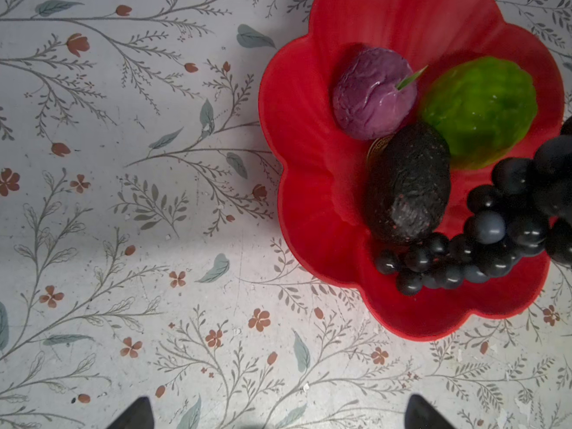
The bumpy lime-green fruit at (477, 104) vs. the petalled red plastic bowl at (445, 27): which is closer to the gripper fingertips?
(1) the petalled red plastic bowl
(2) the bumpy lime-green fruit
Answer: (2) the bumpy lime-green fruit
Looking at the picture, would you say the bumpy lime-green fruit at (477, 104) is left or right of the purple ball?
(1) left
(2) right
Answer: (2) right
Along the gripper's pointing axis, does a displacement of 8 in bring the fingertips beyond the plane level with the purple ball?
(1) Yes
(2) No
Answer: (1) Yes
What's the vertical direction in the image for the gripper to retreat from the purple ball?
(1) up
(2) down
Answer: (2) down
